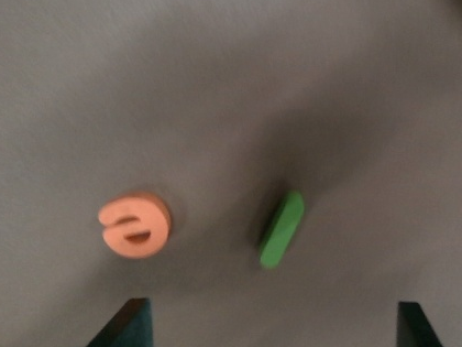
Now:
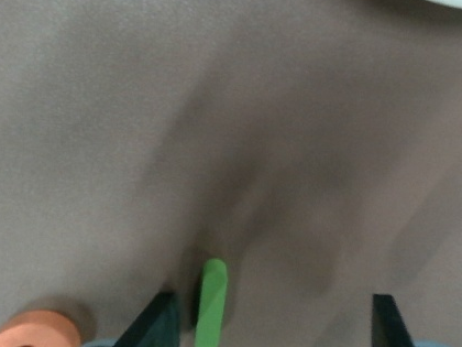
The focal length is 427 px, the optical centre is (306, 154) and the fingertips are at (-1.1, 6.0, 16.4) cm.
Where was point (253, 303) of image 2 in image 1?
[313, 239]
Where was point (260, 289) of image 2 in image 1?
[324, 232]
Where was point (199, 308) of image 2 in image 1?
[272, 231]
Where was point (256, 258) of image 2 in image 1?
[328, 204]
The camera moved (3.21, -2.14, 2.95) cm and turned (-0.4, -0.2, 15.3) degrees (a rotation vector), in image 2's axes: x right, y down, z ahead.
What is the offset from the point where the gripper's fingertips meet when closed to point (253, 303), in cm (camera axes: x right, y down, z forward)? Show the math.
Same point in image 1: (313, 239)
Lens distortion: small
Without the rotation = (313, 239) rotated by (0.4, 0.2, -15.3) degrees = (336, 231)
Disparity in x = 336 − 253 = 83 px
Pixels from centre = 336 − 306 = 30 px
Depth = (focal length × move right − pixels from centre × move ahead) ÷ disparity = (427 × 3.21 − 30 × 2.95) ÷ 83 = (1370.67 − 88.5) ÷ 83 = 1282.17 ÷ 83 = 15.4 cm
Right of the camera = (x − centre x) × depth ÷ focal length = (253 − 306) × 15.4 ÷ 427 = -1.9 cm
Down from the camera = (y − centre y) × depth ÷ focal length = (303 − 154) × 15.4 ÷ 427 = 5.4 cm
From the fingertips = (right, down, depth) − fingertips = (-1.9, 5.4, 15.4) − (-1.1, 6.0, 16.4) = (-0.8, -0.6, -1.0) cm
If I closed now, would that point be between the fingertips? yes
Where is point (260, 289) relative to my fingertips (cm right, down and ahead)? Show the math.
Same point in image 1: (324, 232)
Lens distortion: small
Without the rotation = (324, 232) rotated by (0.4, 0.2, -15.3) degrees = (345, 221)
Disparity in x = 345 − 260 = 85 px
Pixels from centre = 345 − 306 = 39 px
Depth = (focal length × move right − pixels from centre × move ahead) ÷ disparity = (427 × 3.21 − 39 × 2.95) ÷ 85 = (1370.67 − 115.05) ÷ 85 = 1255.62 ÷ 85 = 14.8 cm
Right of the camera = (x − centre x) × depth ÷ focal length = (260 − 306) × 14.8 ÷ 427 = -1.6 cm
Down from the camera = (y − centre y) × depth ÷ focal length = (289 − 154) × 14.8 ÷ 427 = 4.7 cm
From the fingertips = (right, down, depth) − fingertips = (-1.6, 4.7, 14.8) − (-1.1, 6.0, 16.4) = (-0.5, -1.3, -1.6) cm
If I closed now, would that point be between the fingertips? maybe
